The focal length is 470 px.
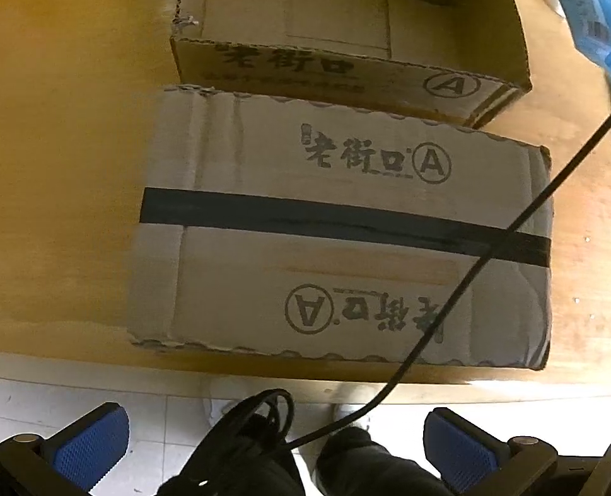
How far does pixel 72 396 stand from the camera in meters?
0.936

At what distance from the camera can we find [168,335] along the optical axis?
7.96 inches

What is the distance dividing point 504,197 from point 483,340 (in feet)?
0.261

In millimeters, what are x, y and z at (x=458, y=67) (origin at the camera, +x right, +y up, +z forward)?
(126, 150, 352)

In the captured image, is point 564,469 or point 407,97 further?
point 407,97

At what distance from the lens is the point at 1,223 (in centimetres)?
27.9

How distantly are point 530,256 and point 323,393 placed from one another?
0.156m

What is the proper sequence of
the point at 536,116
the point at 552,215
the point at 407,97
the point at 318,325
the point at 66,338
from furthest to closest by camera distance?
the point at 536,116 → the point at 407,97 → the point at 66,338 → the point at 552,215 → the point at 318,325

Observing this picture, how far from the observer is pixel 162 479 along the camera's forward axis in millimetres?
924

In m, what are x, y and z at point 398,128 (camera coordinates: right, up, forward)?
(0.050, 0.064, 0.241)

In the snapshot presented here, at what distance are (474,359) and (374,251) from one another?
0.253ft

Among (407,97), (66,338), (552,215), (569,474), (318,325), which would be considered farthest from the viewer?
(407,97)

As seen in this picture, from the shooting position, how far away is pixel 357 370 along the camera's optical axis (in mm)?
289

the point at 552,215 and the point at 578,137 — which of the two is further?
the point at 578,137

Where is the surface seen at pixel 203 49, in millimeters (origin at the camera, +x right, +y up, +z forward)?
(-57, 116, 251)

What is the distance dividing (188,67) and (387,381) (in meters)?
0.233

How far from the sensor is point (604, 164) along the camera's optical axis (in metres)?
0.371

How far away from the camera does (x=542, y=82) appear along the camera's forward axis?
0.374m

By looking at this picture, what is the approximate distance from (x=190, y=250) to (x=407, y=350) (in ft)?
0.373

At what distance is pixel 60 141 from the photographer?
296 millimetres

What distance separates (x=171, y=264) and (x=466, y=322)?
14.9 centimetres

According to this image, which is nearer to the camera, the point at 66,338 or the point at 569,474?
the point at 569,474

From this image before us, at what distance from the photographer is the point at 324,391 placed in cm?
29.4
